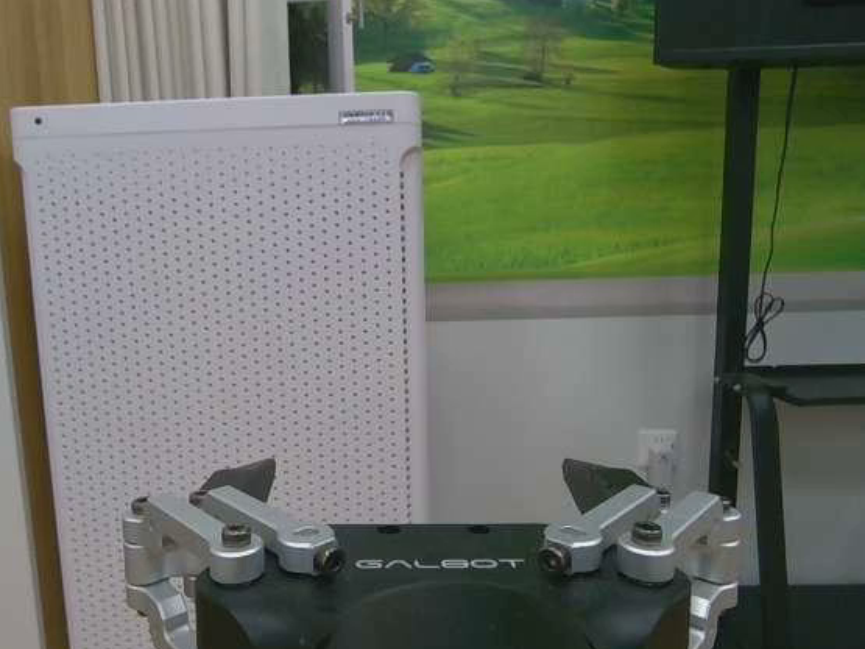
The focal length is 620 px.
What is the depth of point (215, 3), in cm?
114.5
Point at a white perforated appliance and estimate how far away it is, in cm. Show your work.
Pixel: (225, 247)
Edge pixels: (45, 403), (423, 387)
Size in the image = sqrt((423 - 45)^2 + (403 - 387)^2) = 378 px
Actual size ≈ 54.5 cm
Depth = focal length * actual size / size in the image = 620 * 54.5 / 378 = 89.4 cm
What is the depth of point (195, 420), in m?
0.875
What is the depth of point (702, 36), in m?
1.005
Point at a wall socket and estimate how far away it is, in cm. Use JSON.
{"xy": [658, 442], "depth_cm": 136.5}
